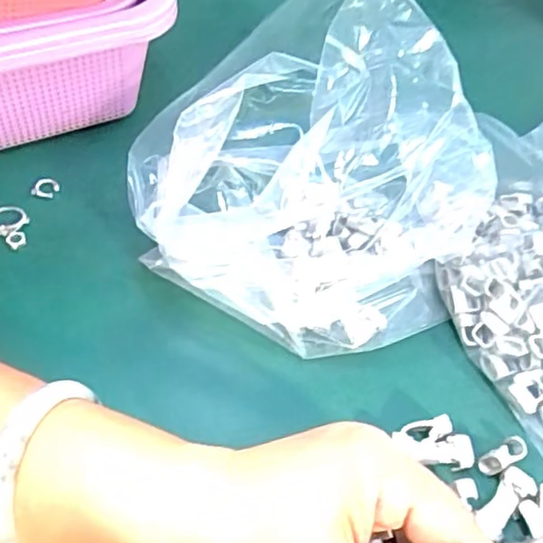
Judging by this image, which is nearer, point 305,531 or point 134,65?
point 305,531

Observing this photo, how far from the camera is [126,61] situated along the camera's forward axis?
1.243 ft

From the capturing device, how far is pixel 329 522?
21.0 cm

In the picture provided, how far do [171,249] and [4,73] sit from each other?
131 mm

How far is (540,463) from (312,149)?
0.588 ft

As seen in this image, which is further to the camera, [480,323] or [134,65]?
[134,65]

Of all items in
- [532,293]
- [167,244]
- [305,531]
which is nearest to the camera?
[305,531]

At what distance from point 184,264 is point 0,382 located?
3.85 inches

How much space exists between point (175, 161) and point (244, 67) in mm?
66

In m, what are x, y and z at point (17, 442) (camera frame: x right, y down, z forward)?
(-0.087, 0.058, 0.225)

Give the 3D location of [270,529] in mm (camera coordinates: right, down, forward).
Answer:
(0, 82, 209)

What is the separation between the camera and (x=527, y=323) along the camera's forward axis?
32.9 cm

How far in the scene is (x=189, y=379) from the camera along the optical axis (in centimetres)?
32.4

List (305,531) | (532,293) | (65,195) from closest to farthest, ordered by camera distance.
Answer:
1. (305,531)
2. (532,293)
3. (65,195)

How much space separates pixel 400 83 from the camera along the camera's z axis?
0.984 feet

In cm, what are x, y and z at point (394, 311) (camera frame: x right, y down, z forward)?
(6.5, 2.1, 34.1)

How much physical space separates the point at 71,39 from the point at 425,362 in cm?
25.2

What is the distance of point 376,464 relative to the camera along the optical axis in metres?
0.222

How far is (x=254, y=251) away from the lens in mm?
311

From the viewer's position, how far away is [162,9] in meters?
0.364

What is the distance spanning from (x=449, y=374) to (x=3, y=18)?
299 mm

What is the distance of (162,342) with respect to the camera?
336mm

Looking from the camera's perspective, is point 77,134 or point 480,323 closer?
point 480,323
